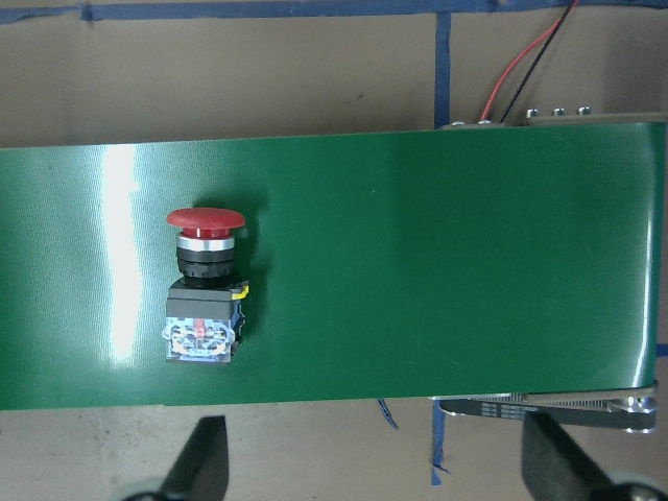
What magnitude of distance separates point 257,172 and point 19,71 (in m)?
0.198

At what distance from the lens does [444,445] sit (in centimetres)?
36.3

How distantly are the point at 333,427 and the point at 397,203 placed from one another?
0.614 feet

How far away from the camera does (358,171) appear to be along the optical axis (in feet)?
0.867

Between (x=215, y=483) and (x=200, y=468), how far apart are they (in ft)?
0.056

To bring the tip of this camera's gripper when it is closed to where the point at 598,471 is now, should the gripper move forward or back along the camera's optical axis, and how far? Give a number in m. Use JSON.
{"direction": "back", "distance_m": 0.049}

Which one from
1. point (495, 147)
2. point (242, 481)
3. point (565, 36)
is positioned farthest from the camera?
point (242, 481)

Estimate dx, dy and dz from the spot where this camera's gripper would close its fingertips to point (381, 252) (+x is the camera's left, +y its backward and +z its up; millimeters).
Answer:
(-14, -111, 57)

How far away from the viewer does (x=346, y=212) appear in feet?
0.879

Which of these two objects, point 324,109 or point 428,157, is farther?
point 324,109

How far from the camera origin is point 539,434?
132 mm

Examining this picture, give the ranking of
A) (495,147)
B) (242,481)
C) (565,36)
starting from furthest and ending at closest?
(242,481) → (565,36) → (495,147)

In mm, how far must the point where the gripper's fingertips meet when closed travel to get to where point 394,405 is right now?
209

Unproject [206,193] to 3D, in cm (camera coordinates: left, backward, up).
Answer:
(7.1, -26.7, 3.1)

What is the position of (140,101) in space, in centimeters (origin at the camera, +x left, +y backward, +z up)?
(13.3, -32.9, 10.1)

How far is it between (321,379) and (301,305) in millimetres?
45

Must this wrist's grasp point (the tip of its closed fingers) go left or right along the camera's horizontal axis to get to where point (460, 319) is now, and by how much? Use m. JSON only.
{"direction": "right", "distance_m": 0.059}

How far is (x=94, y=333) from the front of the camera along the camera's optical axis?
0.277 m

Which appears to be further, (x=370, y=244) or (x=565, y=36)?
(x=565, y=36)

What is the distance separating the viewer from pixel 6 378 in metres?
0.279

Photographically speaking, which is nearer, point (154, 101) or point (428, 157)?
point (428, 157)

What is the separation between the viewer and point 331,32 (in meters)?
0.323

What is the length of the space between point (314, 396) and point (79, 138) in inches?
9.26

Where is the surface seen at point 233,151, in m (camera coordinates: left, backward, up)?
(0.056, -0.263, 0.053)

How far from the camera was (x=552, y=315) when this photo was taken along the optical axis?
0.901 feet

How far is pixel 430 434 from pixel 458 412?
0.061 m

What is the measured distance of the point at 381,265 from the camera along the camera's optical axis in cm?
27.2
